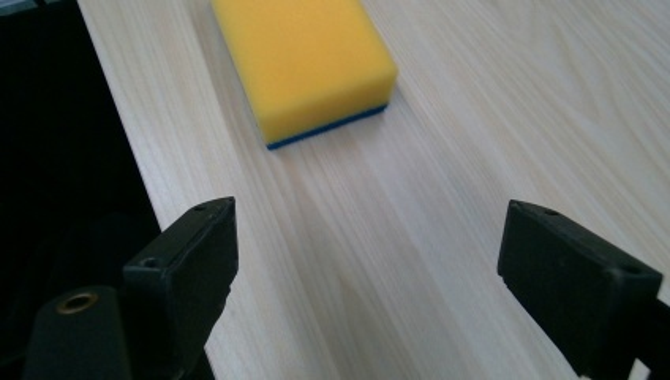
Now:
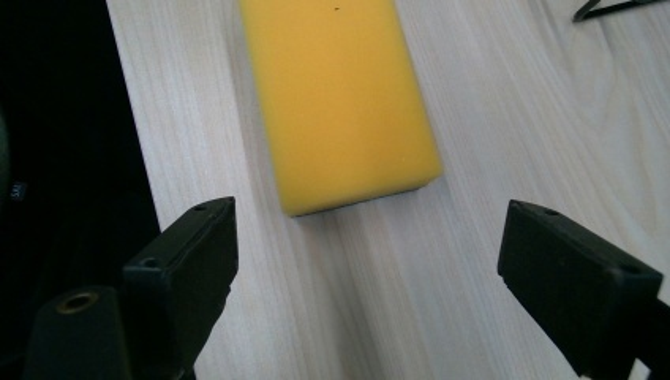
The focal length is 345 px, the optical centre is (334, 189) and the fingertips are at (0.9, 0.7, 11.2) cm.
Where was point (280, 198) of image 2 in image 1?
[255, 121]
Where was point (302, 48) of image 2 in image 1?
out of view
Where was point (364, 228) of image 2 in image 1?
[342, 157]
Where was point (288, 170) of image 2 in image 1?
[261, 84]
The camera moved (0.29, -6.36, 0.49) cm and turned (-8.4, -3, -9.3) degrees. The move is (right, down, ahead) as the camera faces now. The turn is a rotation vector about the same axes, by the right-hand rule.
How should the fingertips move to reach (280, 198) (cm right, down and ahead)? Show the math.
Match in image 1: (255, 121)
Lens distortion: small
With the camera's turn undone = (255, 121) rotated by (8.4, 3, 9.3) degrees = (287, 57)
Parallax in y = 57 - 198 = -141 px
Pixels from centre = 57 - 189 = -132 px
Depth = (focal length · move down - pixels from centre · move ahead) / parallax = (345 · (-6.36) - (-132) · 0.49) / (-141) = (-2194.2 - (-64.68)) / (-141) = -2129.52 / (-141) = 15.1 cm
Right of the camera = (x - centre x) · depth / focal length = (280 - 334) · 15.1 / 345 = -2.4 cm
Down from the camera = (y - centre y) · depth / focal length = (198 - 189) · 15.1 / 345 = 0.4 cm
Offset = (right, down, depth) - fingertips = (-2.4, 0.4, 15.1) - (0.9, 0.7, 11.2) = (-3.3, -0.3, 3.9) cm
Between the fingers? no
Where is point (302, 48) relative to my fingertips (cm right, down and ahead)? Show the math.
Match in image 1: out of view, so can't triangulate
Depth ≈ 14.8 cm
Right of the camera = (x - centre x) · depth / focal length = (302 - 334) · 14.8 / 345 = -1.4 cm
Down from the camera = (y - centre y) · depth / focal length = (48 - 189) · 14.8 / 345 = -6.0 cm
Offset = (right, down, depth) - fingertips = (-1.4, -6.0, 14.8) - (0.9, 0.7, 11.2) = (-2.3, -6.7, 3.6) cm
Between the fingers? no
